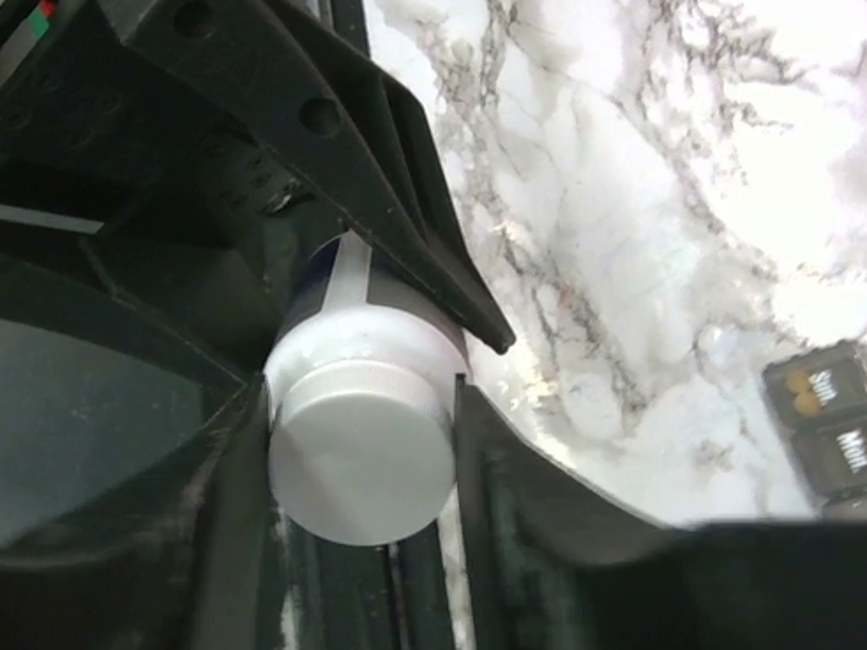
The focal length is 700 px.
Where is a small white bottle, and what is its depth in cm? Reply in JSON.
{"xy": [366, 359], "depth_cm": 14.1}
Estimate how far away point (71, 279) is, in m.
0.156
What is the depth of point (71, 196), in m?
0.168
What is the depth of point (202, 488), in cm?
9.0
